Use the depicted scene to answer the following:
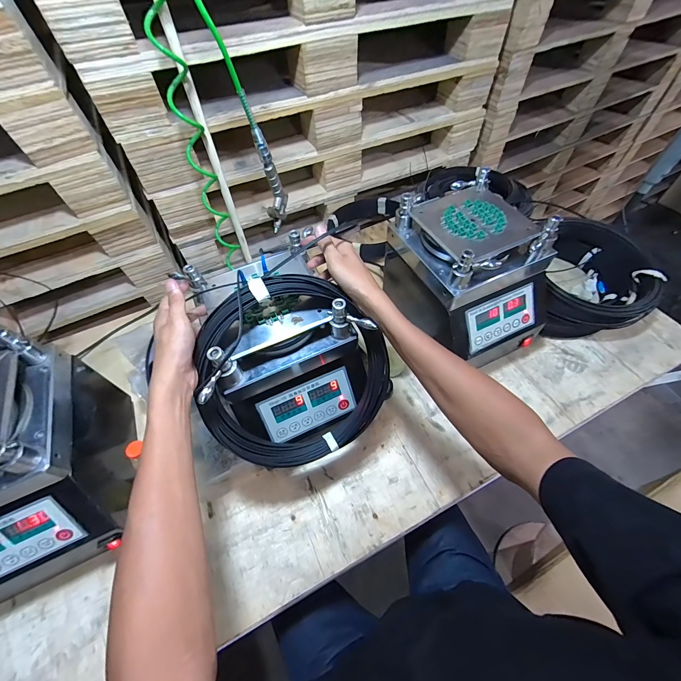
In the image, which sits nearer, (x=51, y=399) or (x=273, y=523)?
(x=51, y=399)

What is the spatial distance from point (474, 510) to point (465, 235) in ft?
3.809

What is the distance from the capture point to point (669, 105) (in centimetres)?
136.8

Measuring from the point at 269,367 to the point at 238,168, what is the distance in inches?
24.50

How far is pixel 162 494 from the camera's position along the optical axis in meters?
0.305

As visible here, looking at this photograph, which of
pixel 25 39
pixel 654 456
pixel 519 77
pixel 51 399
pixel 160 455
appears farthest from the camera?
pixel 654 456

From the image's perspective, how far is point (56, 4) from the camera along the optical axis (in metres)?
0.508

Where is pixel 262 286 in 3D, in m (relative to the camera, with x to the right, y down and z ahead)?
(-0.106, -0.074, 0.430)

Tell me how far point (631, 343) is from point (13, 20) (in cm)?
132.1

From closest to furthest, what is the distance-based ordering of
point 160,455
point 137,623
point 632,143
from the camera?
point 137,623 → point 160,455 → point 632,143

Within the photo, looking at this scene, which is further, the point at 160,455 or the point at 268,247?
the point at 268,247

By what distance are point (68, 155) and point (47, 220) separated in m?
0.188

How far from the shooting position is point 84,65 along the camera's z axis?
22.42 inches

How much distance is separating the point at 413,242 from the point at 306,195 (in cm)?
48.6

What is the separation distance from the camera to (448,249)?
0.534 metres

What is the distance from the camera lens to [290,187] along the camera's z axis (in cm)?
103.9

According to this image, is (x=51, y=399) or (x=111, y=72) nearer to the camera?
(x=51, y=399)

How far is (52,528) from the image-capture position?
1.457ft

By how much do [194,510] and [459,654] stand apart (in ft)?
0.899

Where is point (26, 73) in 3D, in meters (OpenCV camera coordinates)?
(-0.551, -0.467, 0.554)

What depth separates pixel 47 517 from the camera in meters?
0.433

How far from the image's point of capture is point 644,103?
4.287 feet

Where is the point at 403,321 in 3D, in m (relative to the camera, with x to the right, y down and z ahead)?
(0.081, -0.025, 0.407)
